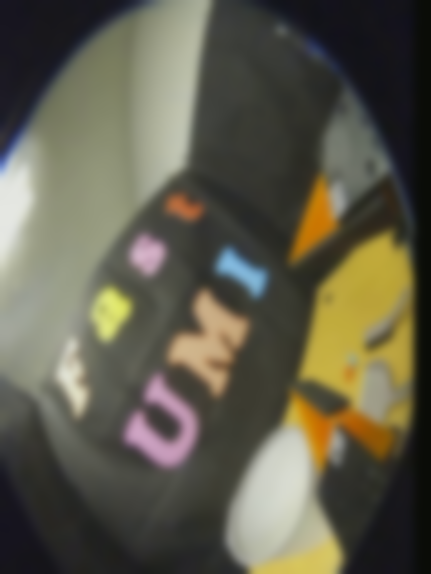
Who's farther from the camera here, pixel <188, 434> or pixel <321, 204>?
Pixel <188, 434>.

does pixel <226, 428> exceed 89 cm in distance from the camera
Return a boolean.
False

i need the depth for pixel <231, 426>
60.9 cm.

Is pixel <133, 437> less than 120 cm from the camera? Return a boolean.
True

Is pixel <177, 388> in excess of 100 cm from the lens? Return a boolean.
False

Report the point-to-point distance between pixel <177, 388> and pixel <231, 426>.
24.5 cm.

